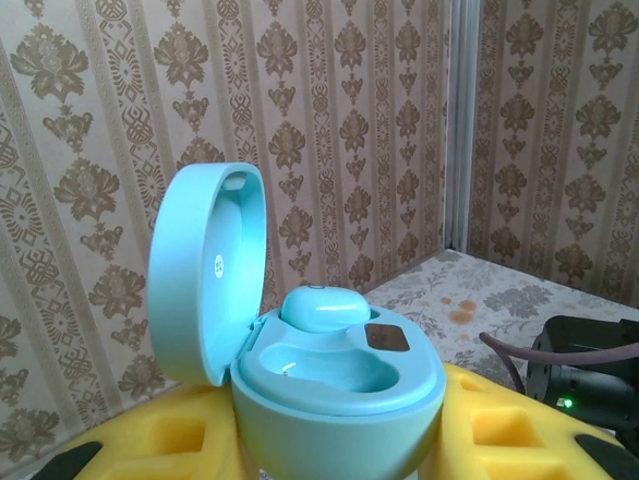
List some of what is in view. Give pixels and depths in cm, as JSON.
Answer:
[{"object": "open charging case", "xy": [336, 420], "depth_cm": 6.6}]

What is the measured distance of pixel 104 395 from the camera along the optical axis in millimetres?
571

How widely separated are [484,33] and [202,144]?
593 mm

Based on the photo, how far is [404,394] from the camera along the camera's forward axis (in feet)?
0.227

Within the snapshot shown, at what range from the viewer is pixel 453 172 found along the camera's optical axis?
925 mm

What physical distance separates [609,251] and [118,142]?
0.807 metres

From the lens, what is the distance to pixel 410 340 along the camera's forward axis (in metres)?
0.090

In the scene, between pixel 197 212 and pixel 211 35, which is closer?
pixel 197 212

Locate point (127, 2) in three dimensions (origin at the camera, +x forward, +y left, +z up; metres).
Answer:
(0.469, 0.214, 0.264)

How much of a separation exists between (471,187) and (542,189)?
157 mm

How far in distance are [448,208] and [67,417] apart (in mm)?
801

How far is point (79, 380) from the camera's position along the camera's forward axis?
54.6cm

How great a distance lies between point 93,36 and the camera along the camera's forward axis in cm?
45.8

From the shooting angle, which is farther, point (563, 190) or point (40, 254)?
point (563, 190)

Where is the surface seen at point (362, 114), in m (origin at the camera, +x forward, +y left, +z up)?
(0.732, -0.075, 0.218)

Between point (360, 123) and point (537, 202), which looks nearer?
point (360, 123)

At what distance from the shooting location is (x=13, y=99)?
431 millimetres

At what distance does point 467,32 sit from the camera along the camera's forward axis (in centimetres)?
80.4
